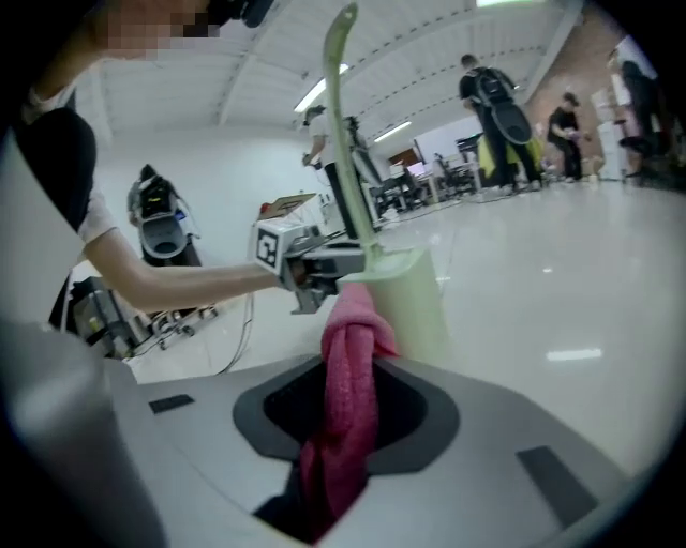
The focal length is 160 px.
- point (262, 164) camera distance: 2.4 m.
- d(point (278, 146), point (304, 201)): 1.9 m.
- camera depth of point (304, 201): 2.1 m.
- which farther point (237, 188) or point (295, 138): Point (295, 138).
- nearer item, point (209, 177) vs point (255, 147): Point (209, 177).
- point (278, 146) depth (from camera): 2.6 m.
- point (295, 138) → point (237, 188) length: 2.0 m.
